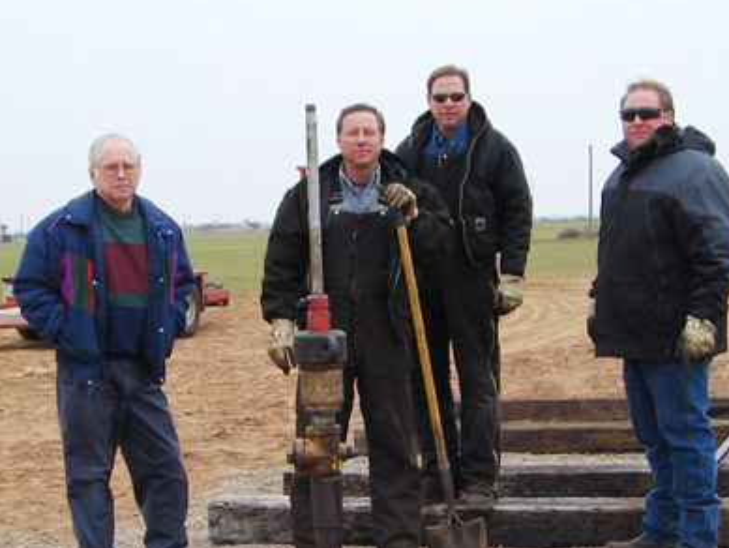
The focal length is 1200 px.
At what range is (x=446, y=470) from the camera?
4.94 metres

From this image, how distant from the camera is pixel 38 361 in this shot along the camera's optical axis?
14066 mm

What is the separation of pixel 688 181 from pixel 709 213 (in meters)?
0.16

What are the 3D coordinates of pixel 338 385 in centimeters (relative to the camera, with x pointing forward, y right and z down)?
(350, -8, 33)

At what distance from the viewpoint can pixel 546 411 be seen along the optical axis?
8187mm

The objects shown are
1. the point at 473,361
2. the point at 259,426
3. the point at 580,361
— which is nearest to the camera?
the point at 473,361

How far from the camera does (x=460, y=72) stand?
5.44m

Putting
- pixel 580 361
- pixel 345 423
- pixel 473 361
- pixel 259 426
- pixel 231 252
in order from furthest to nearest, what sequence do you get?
pixel 231 252 > pixel 580 361 > pixel 259 426 > pixel 473 361 > pixel 345 423

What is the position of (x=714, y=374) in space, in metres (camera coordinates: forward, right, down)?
(11.43, 3.34, 0.95)

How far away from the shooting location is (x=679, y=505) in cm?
485

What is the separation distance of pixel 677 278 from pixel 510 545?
1550 mm

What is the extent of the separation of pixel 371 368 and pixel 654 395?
1151mm

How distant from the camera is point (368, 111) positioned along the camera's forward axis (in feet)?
15.9

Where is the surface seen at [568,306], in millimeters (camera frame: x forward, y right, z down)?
(19975, 3396, 546)

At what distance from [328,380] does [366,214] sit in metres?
1.50

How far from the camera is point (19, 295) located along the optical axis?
471 cm

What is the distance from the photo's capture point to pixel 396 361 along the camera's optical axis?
194 inches

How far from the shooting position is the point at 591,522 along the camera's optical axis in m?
5.45

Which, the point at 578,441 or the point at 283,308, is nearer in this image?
the point at 283,308

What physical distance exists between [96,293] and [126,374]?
367 mm

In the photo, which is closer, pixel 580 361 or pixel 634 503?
pixel 634 503

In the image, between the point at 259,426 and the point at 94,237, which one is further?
the point at 259,426

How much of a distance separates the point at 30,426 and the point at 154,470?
16.5ft
